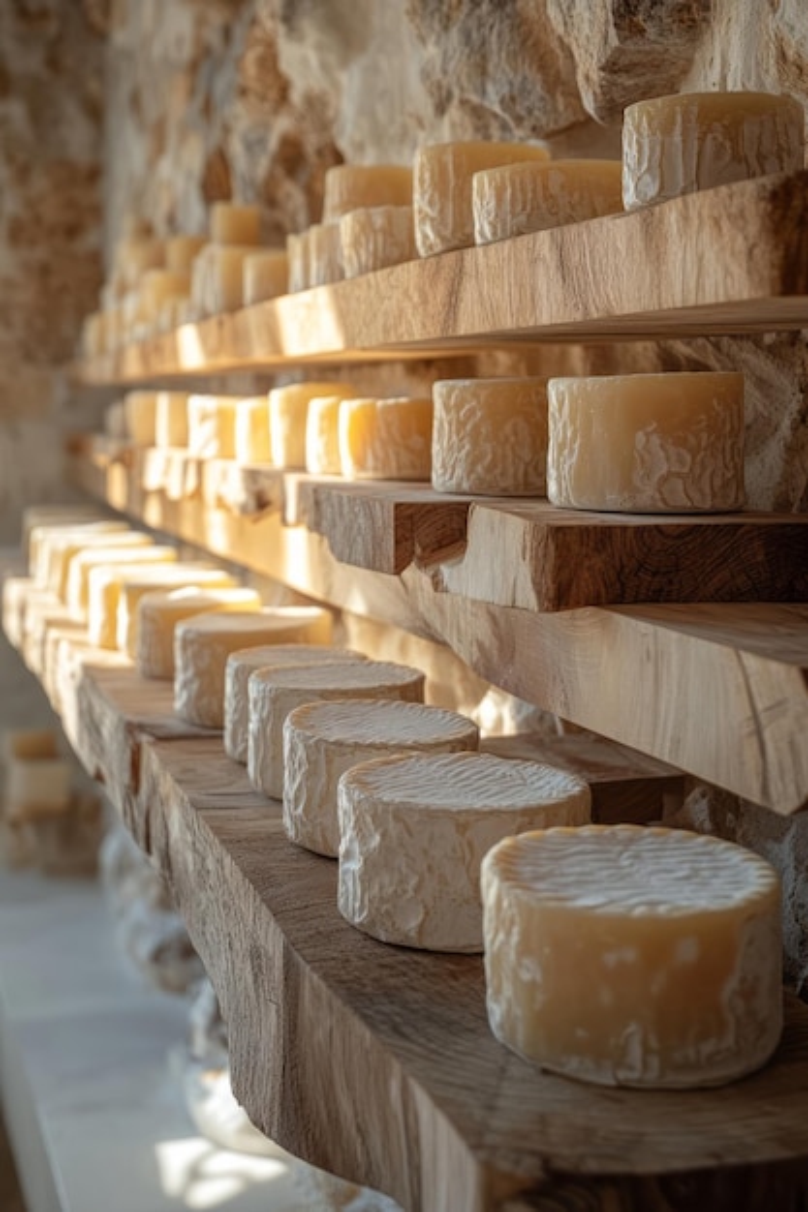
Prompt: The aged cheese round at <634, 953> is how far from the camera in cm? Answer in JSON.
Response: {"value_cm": 94.7}

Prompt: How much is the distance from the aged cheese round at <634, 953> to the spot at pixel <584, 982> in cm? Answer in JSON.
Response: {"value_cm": 2.4}

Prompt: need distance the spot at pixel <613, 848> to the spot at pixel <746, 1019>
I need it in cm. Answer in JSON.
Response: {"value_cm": 10.8}

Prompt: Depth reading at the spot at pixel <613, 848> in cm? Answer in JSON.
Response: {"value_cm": 104.3}

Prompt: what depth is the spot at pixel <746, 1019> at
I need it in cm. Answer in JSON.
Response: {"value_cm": 96.8}

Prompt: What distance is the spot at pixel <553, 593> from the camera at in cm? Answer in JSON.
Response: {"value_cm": 107.6}

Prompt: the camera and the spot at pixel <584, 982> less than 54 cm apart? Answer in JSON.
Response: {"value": false}

